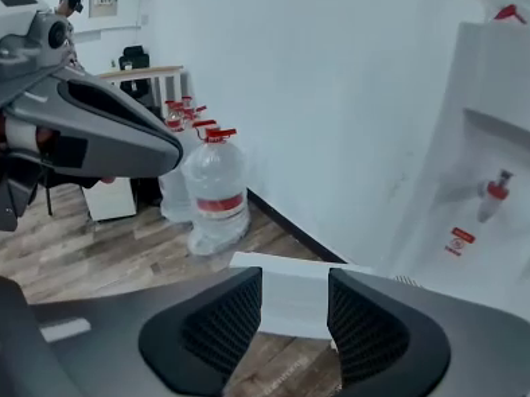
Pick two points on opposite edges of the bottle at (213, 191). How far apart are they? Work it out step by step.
Real size ≈ 22.2 cm
Endpoints: (190, 193), (245, 189)
Apparent size = √((245 - 190)² + (193 - 189)²) = 55 px
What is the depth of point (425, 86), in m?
0.408
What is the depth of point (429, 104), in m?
0.414
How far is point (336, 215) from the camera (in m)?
0.720
